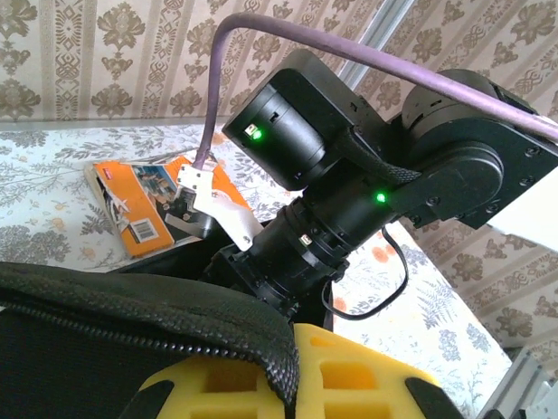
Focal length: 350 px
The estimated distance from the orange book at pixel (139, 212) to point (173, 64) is 0.28 metres.
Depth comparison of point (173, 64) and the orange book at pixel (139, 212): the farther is point (173, 64).
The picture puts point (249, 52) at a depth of 0.70 metres.
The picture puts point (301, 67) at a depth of 0.19 metres.
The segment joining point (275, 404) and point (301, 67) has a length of 0.17 metres.
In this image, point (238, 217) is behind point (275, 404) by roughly 0.21 metres.
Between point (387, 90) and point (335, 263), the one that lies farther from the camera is point (387, 90).
